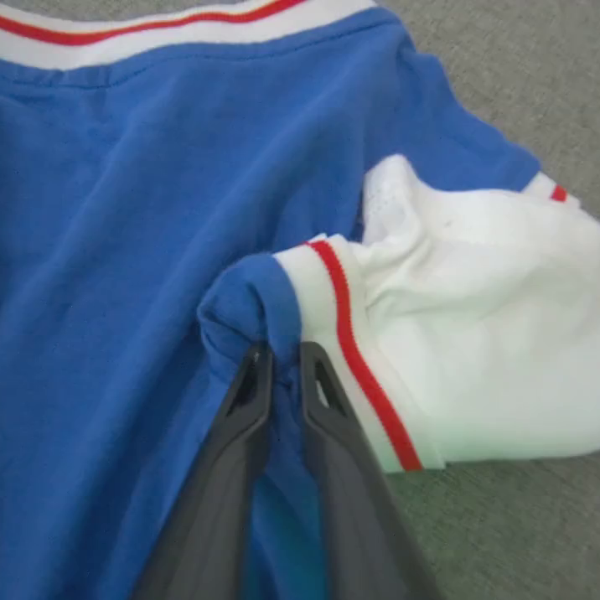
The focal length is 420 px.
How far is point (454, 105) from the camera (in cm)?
12.9
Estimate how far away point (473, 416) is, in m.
0.10
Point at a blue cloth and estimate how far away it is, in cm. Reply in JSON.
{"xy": [29, 216], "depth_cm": 11.2}
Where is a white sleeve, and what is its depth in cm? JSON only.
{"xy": [525, 344], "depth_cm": 10.9}
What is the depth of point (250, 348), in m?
0.10
